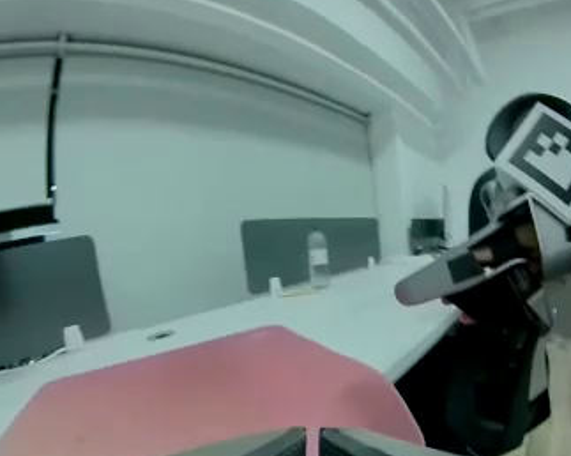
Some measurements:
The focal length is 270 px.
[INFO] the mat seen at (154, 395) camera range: 263 mm.
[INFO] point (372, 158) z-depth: 1826 mm.
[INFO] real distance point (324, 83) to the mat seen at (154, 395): 1586 mm.
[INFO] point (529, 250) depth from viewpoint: 147 mm.
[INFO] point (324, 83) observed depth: 1448 mm.
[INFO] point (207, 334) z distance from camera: 499 mm.
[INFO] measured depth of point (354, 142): 1735 mm.
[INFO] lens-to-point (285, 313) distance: 589 mm.
